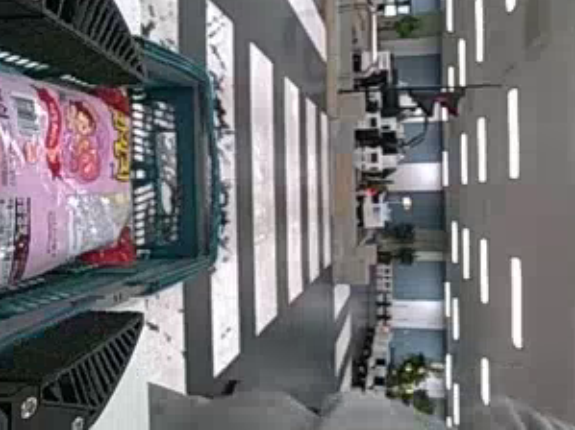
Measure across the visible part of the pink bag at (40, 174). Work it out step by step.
Actual size ≈ 13.4 cm
Opposite edges: (40, 81), (40, 273)
Size in the image = 273 − 81 = 192 px
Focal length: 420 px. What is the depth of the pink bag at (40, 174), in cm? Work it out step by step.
Depth = focal length × actual size / size in the image = 420 × 13.4 / 192 = 29.3 cm
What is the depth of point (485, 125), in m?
7.822
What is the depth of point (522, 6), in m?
5.454
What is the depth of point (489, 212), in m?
7.697
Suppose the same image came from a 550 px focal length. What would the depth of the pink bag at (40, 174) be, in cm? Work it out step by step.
Depth = focal length × actual size / size in the image = 550 × 13.4 / 192 = 38.4 cm
